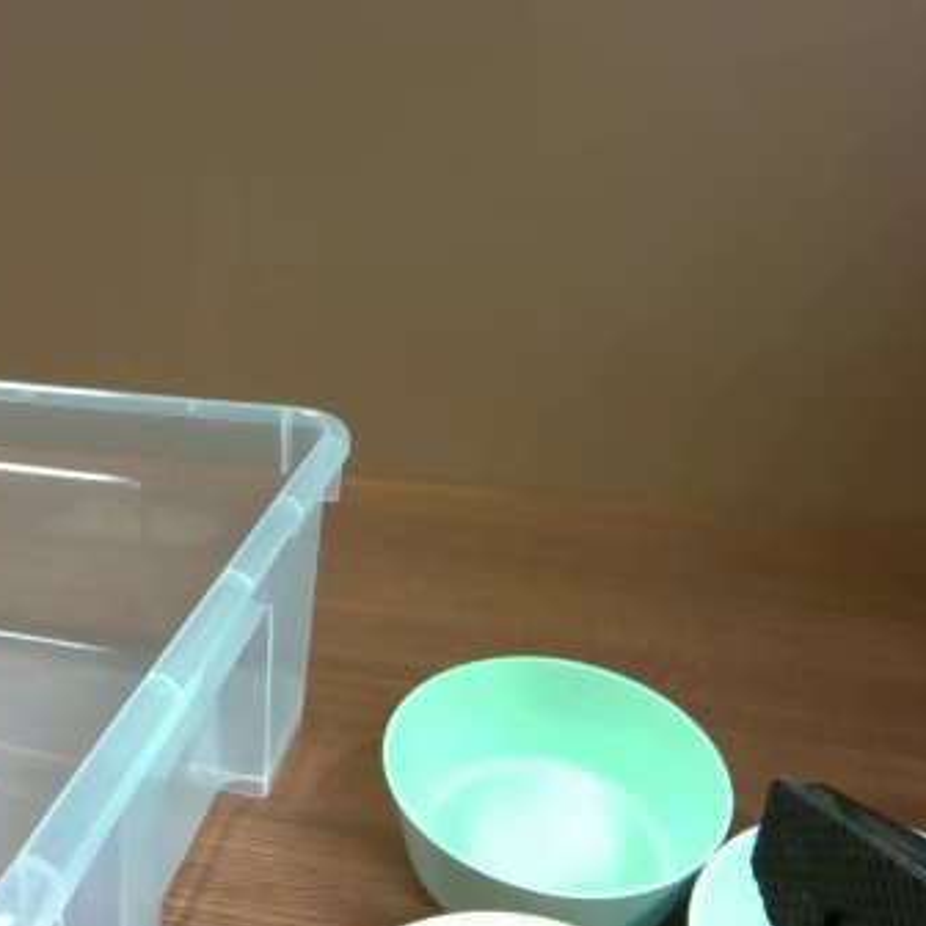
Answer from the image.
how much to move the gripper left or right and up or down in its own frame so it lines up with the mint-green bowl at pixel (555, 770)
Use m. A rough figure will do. 0.08 meters right / 0.18 meters down
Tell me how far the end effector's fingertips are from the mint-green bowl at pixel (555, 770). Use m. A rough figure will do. around 0.29 meters
